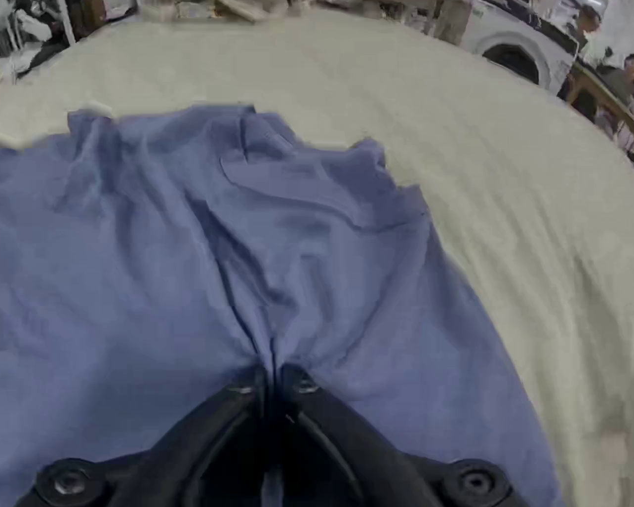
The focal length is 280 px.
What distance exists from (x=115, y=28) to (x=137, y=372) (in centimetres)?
74.0

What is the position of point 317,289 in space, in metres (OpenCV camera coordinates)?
(0.000, 0.017, 0.134)

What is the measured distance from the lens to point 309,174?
17.1cm

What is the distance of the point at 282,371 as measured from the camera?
104mm

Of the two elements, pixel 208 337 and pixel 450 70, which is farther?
pixel 450 70

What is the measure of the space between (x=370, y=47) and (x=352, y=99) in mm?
267

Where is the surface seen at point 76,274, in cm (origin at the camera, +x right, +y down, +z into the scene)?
(-12.9, 1.3, 11.5)

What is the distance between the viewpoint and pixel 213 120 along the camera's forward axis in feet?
0.584

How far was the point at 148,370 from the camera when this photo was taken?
10.6cm

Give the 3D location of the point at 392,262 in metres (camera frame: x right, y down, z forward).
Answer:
(0.042, 0.005, 0.153)

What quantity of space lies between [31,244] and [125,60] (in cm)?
33.5

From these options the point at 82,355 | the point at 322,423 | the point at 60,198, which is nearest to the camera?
the point at 322,423

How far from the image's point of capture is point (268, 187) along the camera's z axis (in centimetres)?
15.9

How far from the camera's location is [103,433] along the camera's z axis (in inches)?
3.39

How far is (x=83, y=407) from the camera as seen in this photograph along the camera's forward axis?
0.289 feet

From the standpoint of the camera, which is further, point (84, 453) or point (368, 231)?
point (368, 231)

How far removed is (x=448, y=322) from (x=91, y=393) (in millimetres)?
189

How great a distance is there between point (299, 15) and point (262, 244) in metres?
0.672

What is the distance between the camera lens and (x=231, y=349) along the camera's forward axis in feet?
0.381

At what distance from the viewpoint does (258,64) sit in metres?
0.291

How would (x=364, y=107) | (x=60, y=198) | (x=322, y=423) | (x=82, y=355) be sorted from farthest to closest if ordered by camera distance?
(x=364, y=107), (x=60, y=198), (x=82, y=355), (x=322, y=423)

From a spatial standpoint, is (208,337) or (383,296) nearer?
(208,337)

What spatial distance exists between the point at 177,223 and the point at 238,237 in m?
0.037
